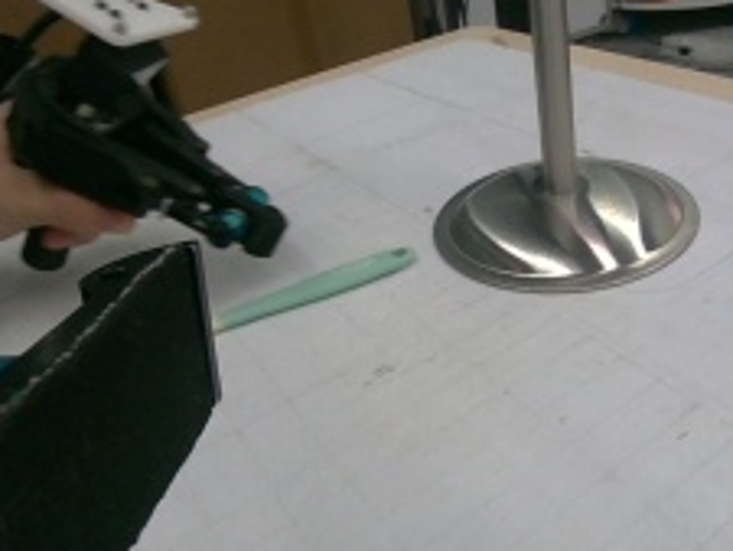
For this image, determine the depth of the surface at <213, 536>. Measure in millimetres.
~259 mm
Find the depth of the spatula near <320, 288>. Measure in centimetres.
~37.9 cm
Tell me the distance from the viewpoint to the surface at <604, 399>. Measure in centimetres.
~26.9 cm
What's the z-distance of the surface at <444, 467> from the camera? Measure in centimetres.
~25.9 cm
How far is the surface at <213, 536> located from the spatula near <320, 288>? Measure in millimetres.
~149 mm
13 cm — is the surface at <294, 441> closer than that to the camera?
no
